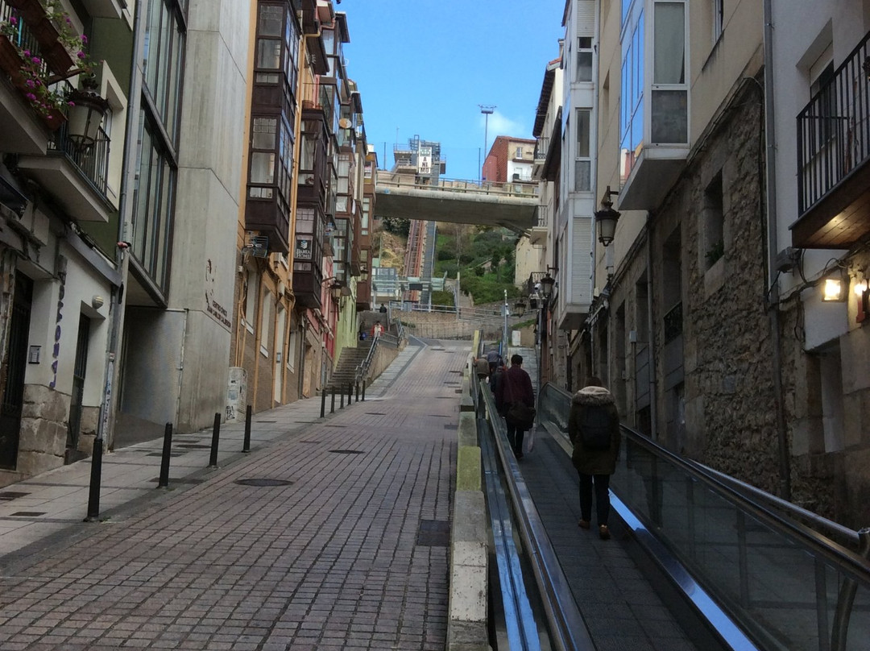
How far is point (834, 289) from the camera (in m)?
8.00
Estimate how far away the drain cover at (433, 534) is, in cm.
852.3
